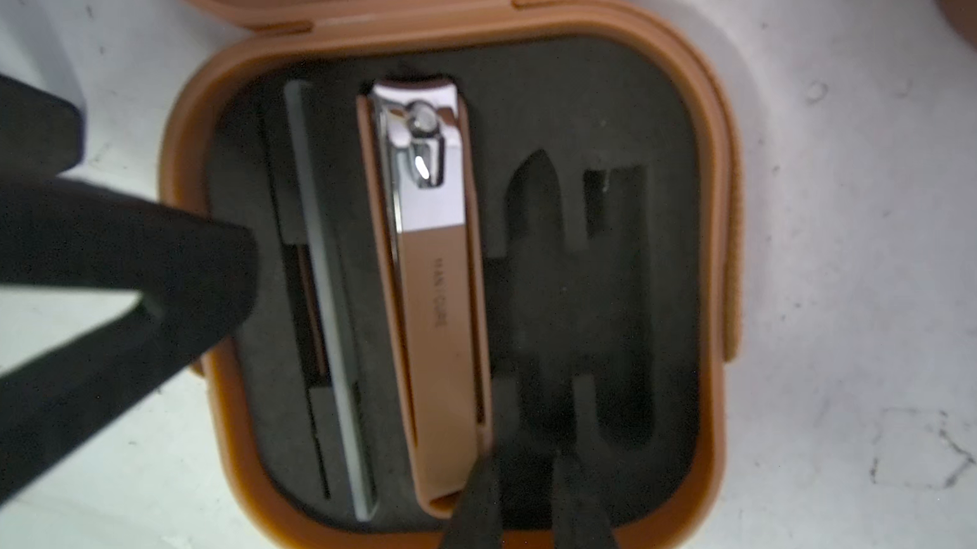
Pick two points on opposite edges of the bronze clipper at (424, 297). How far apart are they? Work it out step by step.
True size ≈ 1.9 cm
Edges: (386, 302), (481, 291)
Size in the image = √((481 - 386)² + (302 - 291)²) = 96 px
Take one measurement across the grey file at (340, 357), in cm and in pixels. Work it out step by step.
True size ≈ 9.0 cm
Edges: (293, 80), (368, 519)
Size in the image = √((368 - 293)² + (519 - 80)²) = 445 px
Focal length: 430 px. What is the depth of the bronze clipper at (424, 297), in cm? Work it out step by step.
Depth = focal length · true size / size in the image = 430 · 1.9 / 96 = 8.5 cm
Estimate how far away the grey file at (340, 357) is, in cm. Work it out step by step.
Depth = focal length · true size / size in the image = 430 · 9.0 / 445 = 8.7 cm
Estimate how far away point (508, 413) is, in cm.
9.1
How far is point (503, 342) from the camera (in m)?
0.091
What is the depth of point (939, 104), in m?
0.087
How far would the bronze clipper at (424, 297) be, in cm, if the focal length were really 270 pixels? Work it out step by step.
Depth = focal length · true size / size in the image = 270 · 1.9 / 96 = 5.3 cm
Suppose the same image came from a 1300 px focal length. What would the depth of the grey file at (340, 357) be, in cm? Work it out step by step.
Depth = focal length · true size / size in the image = 1300 · 9.0 / 445 = 26.3 cm
